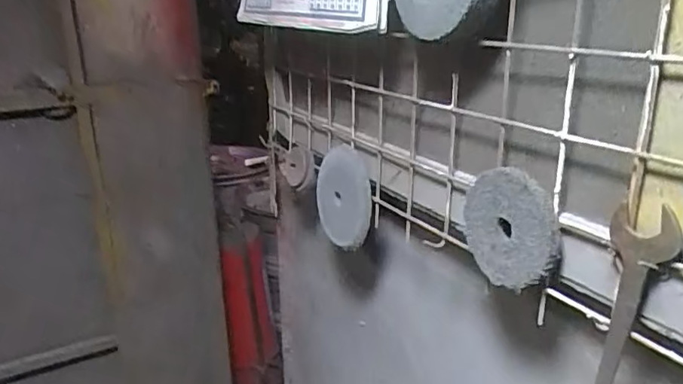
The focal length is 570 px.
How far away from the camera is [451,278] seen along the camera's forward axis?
22.53 inches

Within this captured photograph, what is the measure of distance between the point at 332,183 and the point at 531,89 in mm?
251

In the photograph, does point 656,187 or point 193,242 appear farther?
point 193,242

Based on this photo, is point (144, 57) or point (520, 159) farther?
point (144, 57)

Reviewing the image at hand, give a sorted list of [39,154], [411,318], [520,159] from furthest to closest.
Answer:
[39,154] > [411,318] > [520,159]

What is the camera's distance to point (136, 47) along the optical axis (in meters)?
1.068

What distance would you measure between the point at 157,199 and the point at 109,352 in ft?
1.203

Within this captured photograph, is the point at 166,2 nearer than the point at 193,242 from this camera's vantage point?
Yes

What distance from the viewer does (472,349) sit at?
0.548m

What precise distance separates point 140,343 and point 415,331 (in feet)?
2.795

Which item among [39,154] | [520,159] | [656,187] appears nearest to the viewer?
[656,187]

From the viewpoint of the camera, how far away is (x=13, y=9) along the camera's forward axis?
104.4 cm

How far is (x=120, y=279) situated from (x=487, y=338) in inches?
35.31

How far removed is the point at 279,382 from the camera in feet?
4.823

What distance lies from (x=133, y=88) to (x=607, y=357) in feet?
3.225

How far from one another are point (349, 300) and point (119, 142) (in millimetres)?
658

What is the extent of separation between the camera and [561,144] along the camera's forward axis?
363 millimetres

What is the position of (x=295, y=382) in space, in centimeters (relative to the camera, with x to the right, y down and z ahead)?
(-7.4, 30.9, 92.4)

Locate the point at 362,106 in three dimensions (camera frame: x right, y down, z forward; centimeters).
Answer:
(2.2, -9.0, 60.1)

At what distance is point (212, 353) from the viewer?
4.223ft

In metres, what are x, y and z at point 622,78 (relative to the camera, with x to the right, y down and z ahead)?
(0.170, -0.069, 0.346)

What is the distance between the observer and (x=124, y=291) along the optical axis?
1213 millimetres

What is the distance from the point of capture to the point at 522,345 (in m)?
0.490
